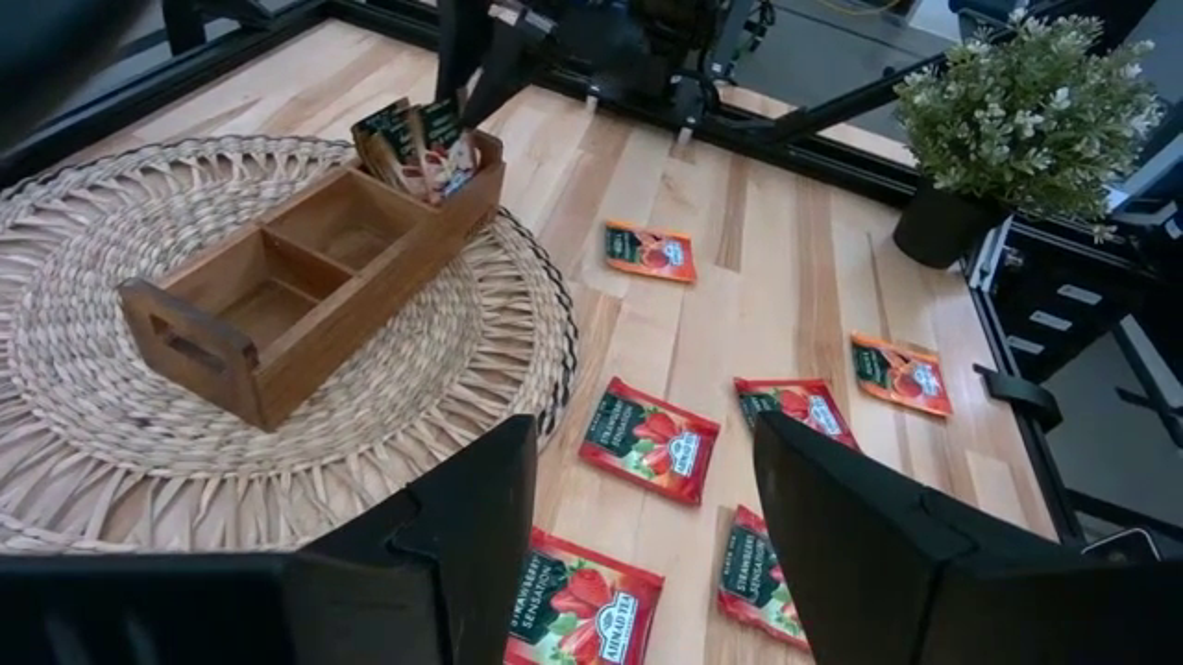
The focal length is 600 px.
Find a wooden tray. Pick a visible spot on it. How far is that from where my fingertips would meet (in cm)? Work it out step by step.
Where the fingertips would meet: at (650, 443), depth ~ 11.0 cm
Wooden tray: at (256, 316), depth ~ 34.7 cm
Ahead = object depth - fingertip depth = 34.7 - 11.0 = 23.7 cm
Right of the fingertips ~ -20.7 cm
Down from the fingertips ~ -3.2 cm
Distance = sqrt(ahead**2 + right**2 + down**2) = sqrt(23.7**2 + (-20.7)**2 + (-3.2)**2) = 31.6 cm
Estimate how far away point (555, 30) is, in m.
0.348
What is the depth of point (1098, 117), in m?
0.475
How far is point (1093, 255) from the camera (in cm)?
68.8
